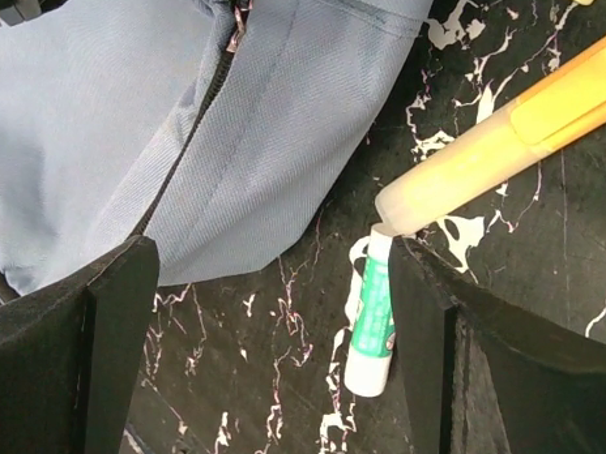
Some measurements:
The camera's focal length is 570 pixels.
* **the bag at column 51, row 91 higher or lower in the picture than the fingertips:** Higher.
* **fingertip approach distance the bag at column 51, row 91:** 16 centimetres.
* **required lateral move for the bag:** Left.
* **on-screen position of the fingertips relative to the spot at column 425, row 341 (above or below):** Above.
